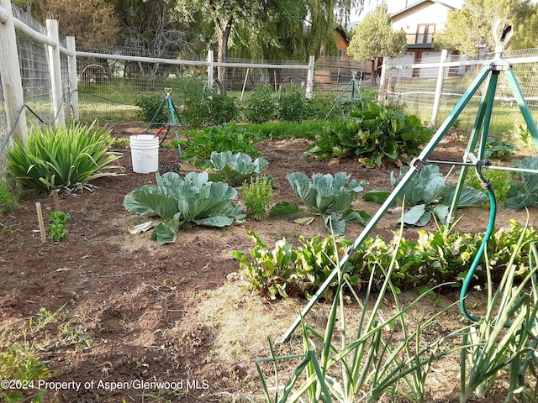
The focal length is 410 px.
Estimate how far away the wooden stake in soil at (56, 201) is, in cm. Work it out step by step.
Edge pixels: (55, 189), (58, 211)
Physical span ≈ 18.5 cm
Span in pixels = √((58 − 55)² + (211 − 189)²) = 22 px
Depth = focal length × physical span ÷ span in pixels = 410 × 18.5 ÷ 22 = 344.8 cm
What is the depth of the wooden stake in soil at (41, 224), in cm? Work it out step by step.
Edge pixels: (37, 202), (44, 242)
Physical span ≈ 29.8 cm
Span in pixels = √((44 − 37)² + (242 − 202)²) = 41 px
Depth = focal length × physical span ÷ span in pixels = 410 × 29.8 ÷ 41 = 298.0 cm
